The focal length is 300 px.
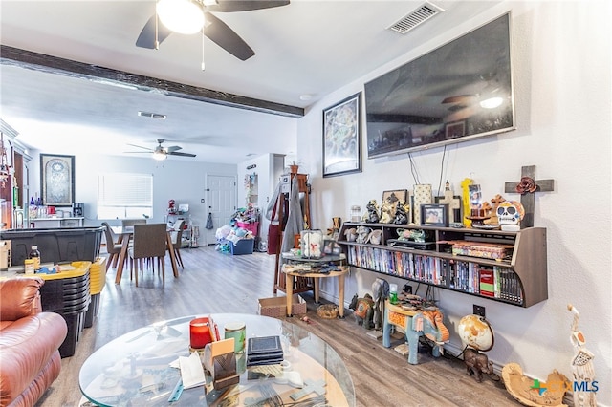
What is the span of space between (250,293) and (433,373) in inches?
98.2

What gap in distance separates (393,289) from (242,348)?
1.43 meters

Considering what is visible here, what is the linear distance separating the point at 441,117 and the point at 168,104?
3397 millimetres

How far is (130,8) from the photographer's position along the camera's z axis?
203 centimetres

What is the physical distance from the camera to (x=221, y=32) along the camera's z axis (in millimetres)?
1901

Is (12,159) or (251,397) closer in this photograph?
(251,397)

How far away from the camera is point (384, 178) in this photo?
2.98m

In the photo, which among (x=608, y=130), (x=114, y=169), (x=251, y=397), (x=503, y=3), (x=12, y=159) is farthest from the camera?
(x=114, y=169)

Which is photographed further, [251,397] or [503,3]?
[503,3]

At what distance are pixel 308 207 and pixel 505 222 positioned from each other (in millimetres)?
2491

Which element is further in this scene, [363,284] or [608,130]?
[363,284]

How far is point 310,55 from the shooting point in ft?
8.91

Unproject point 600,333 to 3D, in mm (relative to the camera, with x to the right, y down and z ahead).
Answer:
(1630, 723, 1646)

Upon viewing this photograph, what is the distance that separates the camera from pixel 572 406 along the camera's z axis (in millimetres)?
1684

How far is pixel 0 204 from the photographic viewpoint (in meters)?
4.27

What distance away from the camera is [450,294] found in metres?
2.38

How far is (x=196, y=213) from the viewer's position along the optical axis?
344 inches

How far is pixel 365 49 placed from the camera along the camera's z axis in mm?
2615

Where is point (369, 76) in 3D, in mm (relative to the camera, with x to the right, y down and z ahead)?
(662, -1319, 3090)

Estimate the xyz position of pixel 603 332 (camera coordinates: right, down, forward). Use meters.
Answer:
(1.64, 0.71, 1.63)

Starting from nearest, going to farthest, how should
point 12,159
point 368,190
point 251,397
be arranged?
point 251,397
point 368,190
point 12,159

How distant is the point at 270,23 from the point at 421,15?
43.6 inches

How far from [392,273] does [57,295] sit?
273 centimetres
